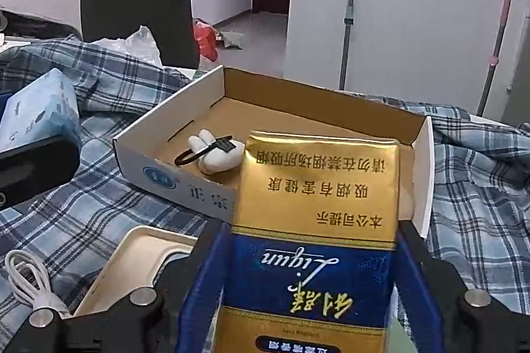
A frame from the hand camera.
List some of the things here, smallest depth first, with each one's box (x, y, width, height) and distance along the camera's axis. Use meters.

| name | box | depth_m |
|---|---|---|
| white cardboard box | [114, 67, 320, 169] | 0.417 |
| white plastic bag | [94, 25, 68, 42] | 0.486 |

